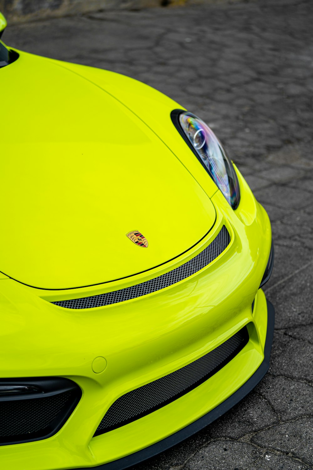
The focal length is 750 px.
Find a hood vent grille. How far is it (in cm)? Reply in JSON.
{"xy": [156, 281], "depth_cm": 250.8}
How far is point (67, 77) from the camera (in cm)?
327.8
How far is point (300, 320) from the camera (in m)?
3.33
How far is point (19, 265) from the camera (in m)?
2.44
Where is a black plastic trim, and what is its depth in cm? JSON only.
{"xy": [268, 267], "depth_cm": 286.7}
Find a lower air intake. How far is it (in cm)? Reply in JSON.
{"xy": [170, 384], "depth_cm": 252.9}
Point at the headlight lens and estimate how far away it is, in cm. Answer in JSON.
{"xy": [211, 156], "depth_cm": 306.8}
